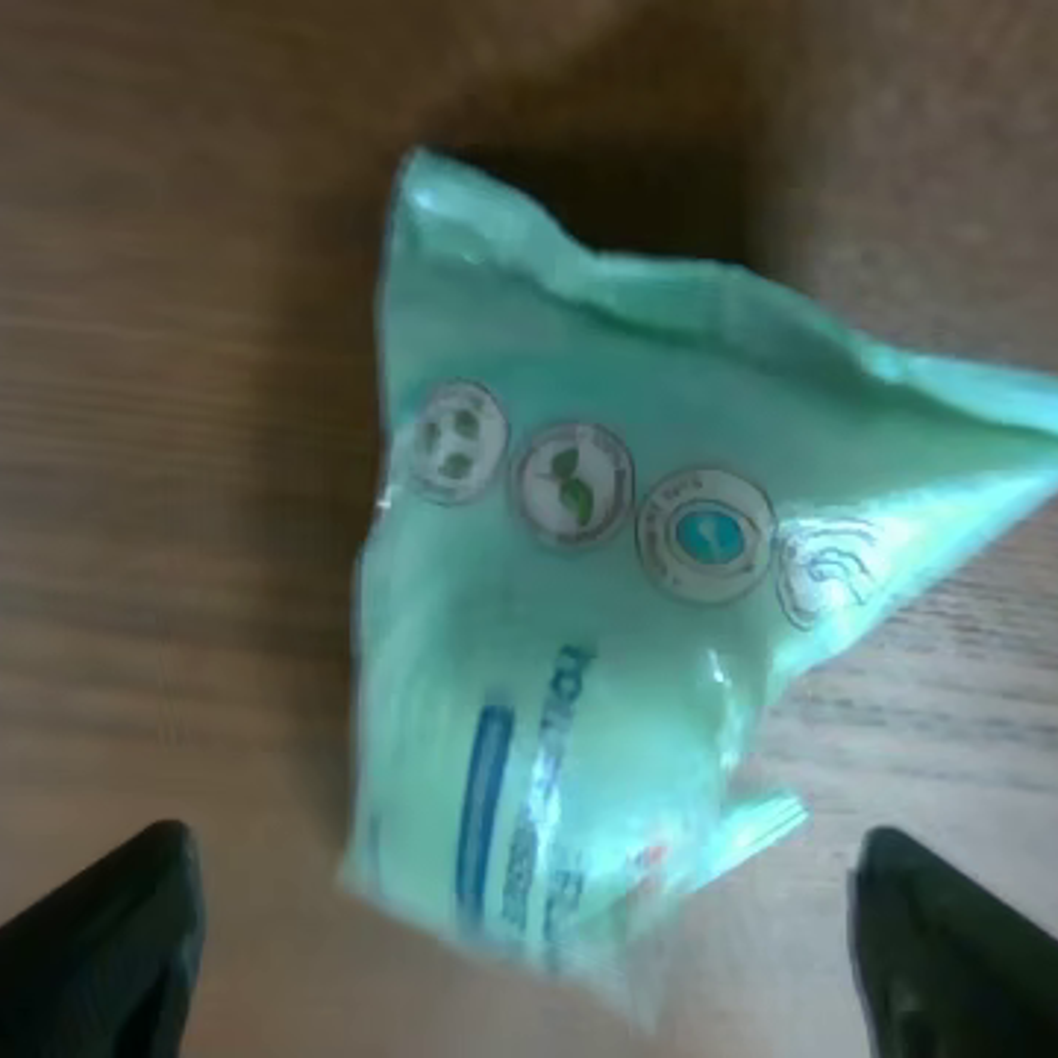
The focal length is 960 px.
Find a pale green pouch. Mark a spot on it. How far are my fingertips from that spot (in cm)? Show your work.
Where the fingertips would meet: pixel (521, 876), depth ≈ 9.5 cm
Pale green pouch: pixel (697, 474), depth ≈ 10.1 cm
Forward = object depth - fingertip depth = 10.1 - 9.5 = 0.6 cm
Right of the fingertips ≈ 1.9 cm
Down from the fingertips ≈ -4.0 cm
Distance = sqrt(forward^2 + right^2 + down^2) = sqrt(0.6^2 + 1.9^2 + (-4.0)^2) = 4.5 cm
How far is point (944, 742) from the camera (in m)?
0.173
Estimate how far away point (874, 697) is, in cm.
16.7
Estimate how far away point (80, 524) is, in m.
0.138
